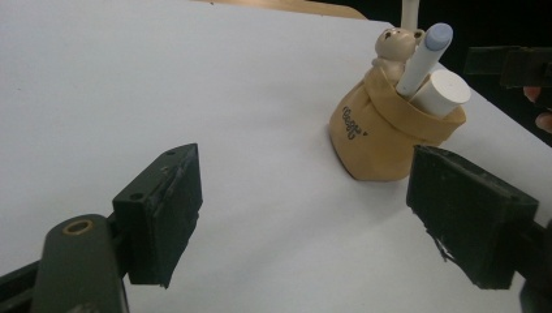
- With respect to the white cylinder at (443, 93), what is the relative position of the tan pouch at (378, 125) along the camera's left/right, up/down and forward/back axes?
A: 1.1 inches right, 0.6 inches down and 1.3 inches forward B: 1.1 inches left, 0.6 inches down and 1.3 inches forward
- B: 1.1 inches left, 0.6 inches down and 1.3 inches forward
- Is the 2 inches opening of the gripper too small for the white cylinder at (443, 93)?
A: No B: Yes
- A: No
